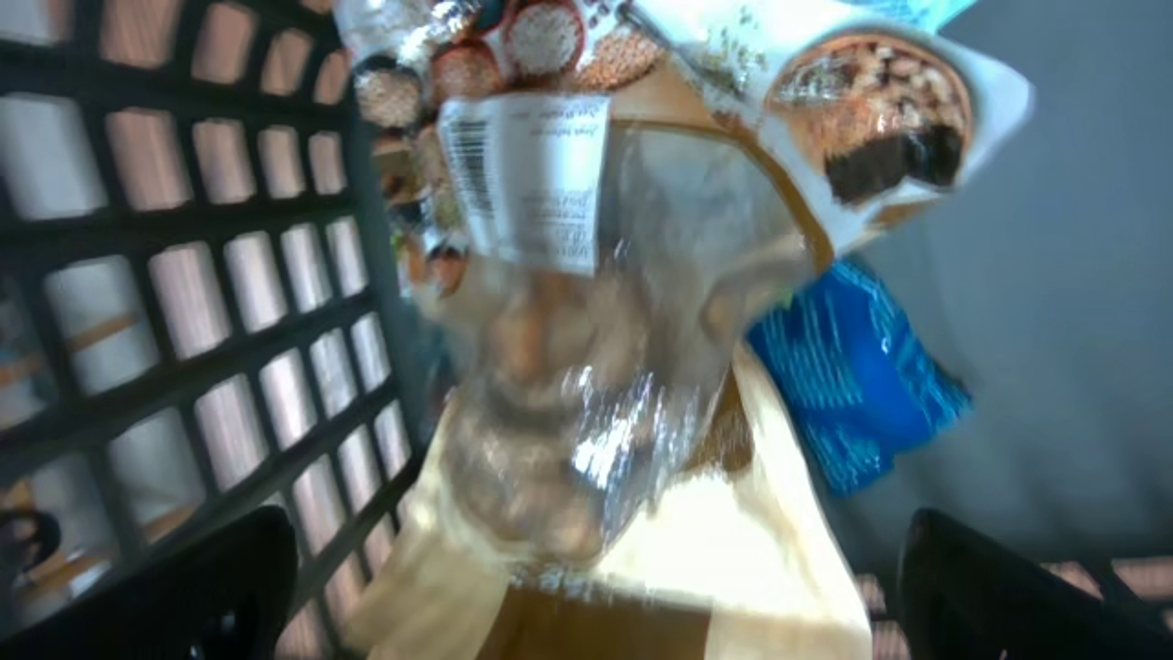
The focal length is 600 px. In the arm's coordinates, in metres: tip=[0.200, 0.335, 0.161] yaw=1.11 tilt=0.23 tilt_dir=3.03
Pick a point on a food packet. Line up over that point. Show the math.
Food packet: at (669, 149)
Going straight down, the gripper lands at: (603, 414)
Error right in the picture ≈ 0.014 m
Error up in the picture ≈ 0.064 m
Picture right, in the arm's axes = (cos(yaw), sin(yaw)) = (cos(1.11), sin(1.11)) = (0.445, 0.896)
Picture up, in the arm's axes = (-sin(yaw), cos(yaw)) = (-0.896, 0.445)
Move = error right * picture right + error up * picture up = 0.014 * (0.445, 0.896) + 0.064 * (-0.896, 0.445) = (-0.051, 0.041) m
New position = tip + move = (0.200, 0.335) + (-0.051, 0.041) = (0.149, 0.376) m
Distance to move = sqrt((-0.051)^2 + 0.041^2) = 0.065 m
Lined up before moving (within 0.02 m)? 0.065 >= 0.02, so no
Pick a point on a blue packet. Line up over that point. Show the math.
Blue packet: at (873, 400)
Going straight down, the gripper lands at: (603, 414)
Error right in the picture ≈ 0.086 m
Error up in the picture ≈ -0.011 m (as if seen from straight overhead; perspective puts the point's pixel above the landing spot)
Picture right, in the arm's axes = (cos(yaw), sin(yaw)) = (cos(1.11), sin(1.11)) = (0.445, 0.896)
Picture up, in the arm's axes = (-sin(yaw), cos(yaw)) = (-0.896, 0.445)
Move = error right * picture right + error up * picture up = 0.086 * (0.445, 0.896) + (-0.011) * (-0.896, 0.445) = (0.048, 0.072) m
New position = tip + move = (0.200, 0.335) + (0.048, 0.072) = (0.248, 0.407) m
Distance to move = sqrt(0.048^2 + 0.072^2) = 0.087 m
Lined up before moving (within 0.02 m)? 0.087 >= 0.02, so no
